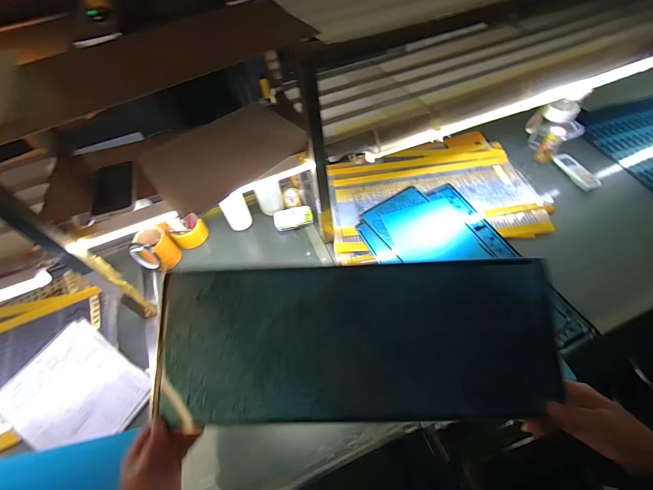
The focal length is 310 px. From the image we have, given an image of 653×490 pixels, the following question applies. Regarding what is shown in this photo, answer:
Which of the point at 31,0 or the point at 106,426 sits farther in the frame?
the point at 31,0

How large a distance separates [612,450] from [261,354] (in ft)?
1.468

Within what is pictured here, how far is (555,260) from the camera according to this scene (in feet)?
3.460

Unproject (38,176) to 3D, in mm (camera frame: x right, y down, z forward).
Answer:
(-573, -137, 618)

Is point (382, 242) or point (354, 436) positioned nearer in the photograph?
point (354, 436)

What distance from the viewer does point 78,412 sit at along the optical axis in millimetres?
639

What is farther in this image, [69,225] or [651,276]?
[651,276]

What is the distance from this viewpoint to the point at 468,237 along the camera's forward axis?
867mm

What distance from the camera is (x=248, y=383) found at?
414 mm

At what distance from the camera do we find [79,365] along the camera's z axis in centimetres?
68.4

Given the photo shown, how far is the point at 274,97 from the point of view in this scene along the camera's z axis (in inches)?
31.08

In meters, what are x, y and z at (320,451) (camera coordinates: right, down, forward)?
(-0.012, 0.409, 0.615)

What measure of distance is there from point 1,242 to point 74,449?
18.03 inches

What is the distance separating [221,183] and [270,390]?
0.380 meters

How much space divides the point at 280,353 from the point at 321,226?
459 millimetres

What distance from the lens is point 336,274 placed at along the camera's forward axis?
45.1 centimetres

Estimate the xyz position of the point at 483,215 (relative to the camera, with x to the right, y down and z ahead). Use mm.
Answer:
(460, -88, 911)

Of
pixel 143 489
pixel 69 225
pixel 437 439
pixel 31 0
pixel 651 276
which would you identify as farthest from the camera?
pixel 31 0

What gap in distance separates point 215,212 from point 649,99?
1.569 meters

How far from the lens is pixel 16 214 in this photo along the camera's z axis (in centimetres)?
47.9

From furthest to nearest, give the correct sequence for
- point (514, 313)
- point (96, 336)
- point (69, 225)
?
point (96, 336) → point (69, 225) → point (514, 313)

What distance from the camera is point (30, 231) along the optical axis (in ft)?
1.634

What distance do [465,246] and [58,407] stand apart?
3.353ft
